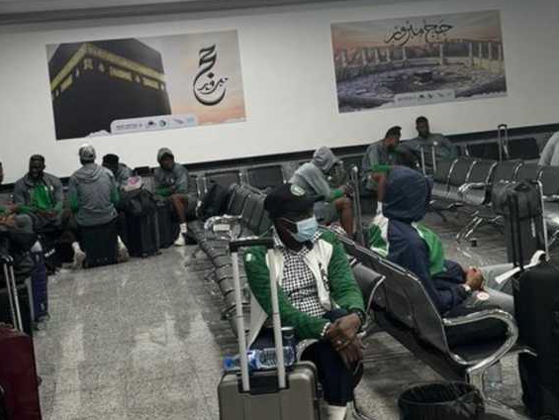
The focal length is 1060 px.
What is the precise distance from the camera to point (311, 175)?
10.3m

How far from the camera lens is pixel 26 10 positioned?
14.9m

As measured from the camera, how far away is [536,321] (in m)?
4.43

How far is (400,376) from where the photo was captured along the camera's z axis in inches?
229

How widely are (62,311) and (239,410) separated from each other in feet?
19.6

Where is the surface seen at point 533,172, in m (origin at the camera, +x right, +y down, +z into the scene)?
(2.49, -0.36, 10.22)

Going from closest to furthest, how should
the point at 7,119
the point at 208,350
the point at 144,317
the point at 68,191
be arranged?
1. the point at 208,350
2. the point at 144,317
3. the point at 68,191
4. the point at 7,119

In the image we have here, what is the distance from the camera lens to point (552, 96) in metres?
17.1

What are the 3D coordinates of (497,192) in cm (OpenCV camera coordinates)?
(165, -13, 793)

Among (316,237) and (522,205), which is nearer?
(316,237)

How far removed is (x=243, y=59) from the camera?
1620cm

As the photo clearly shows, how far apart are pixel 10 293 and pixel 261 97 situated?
925 cm

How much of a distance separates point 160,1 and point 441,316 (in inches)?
448

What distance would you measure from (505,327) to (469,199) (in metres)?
7.37

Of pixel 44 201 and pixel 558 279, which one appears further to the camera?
pixel 44 201

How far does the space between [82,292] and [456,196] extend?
455 centimetres

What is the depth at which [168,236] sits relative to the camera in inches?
557

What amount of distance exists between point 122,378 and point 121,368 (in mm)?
294

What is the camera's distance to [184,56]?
16.0 metres

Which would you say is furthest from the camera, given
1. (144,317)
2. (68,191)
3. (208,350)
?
(68,191)

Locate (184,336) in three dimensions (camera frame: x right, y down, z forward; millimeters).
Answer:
(-692, 923, 7841)

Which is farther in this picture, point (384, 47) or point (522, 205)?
point (384, 47)

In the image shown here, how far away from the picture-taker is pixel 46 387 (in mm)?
6618
